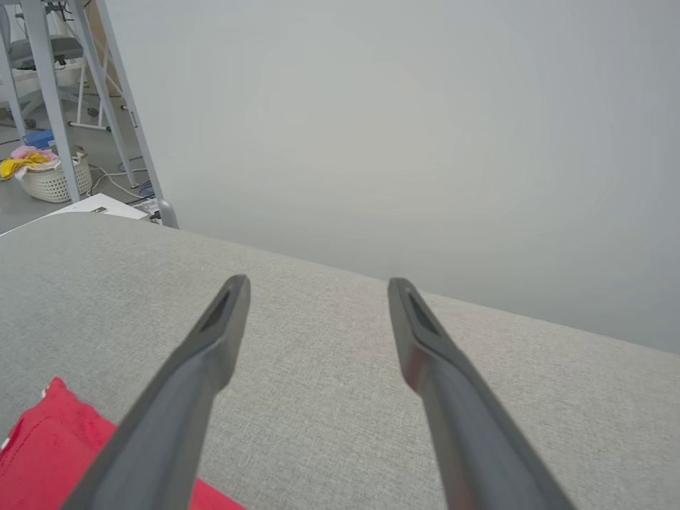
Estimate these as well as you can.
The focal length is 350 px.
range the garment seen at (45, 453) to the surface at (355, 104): 53.4 centimeters
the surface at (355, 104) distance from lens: 53.0 centimeters
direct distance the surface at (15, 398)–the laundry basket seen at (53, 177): 136.3 centimeters
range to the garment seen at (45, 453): 21.9 centimeters
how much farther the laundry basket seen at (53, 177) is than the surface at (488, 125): 77.1 centimeters
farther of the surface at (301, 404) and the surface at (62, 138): the surface at (62, 138)
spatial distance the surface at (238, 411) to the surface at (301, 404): 5.3 centimeters
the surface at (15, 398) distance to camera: 27.9 centimeters
